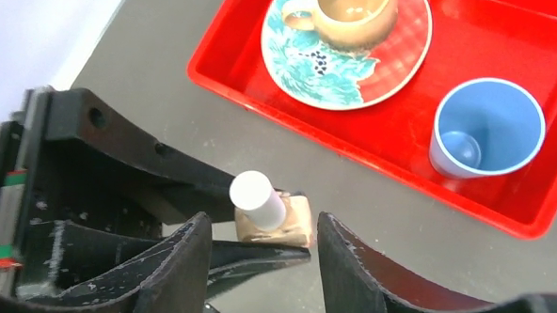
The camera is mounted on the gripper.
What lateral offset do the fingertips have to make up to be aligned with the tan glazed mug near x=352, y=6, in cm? 10.5 cm right.
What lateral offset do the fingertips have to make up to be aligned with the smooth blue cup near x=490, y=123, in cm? 23.7 cm right.
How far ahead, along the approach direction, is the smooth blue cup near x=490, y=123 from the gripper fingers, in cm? Approx. 20.8 cm.
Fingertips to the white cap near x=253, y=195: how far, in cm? Approx. 1.7 cm.
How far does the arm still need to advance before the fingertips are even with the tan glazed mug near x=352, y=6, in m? Approx. 0.380 m.
